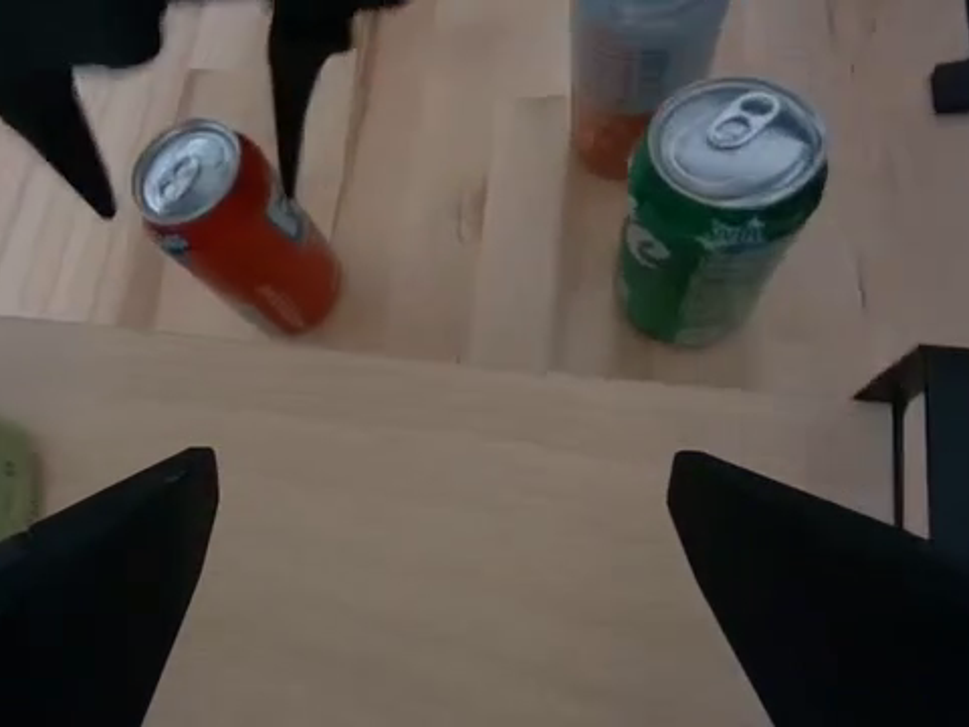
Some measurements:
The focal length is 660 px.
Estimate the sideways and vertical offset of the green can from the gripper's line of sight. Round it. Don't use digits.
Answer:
Ten centimetres right, three centimetres up
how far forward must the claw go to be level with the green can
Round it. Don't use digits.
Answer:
Thirteen centimetres
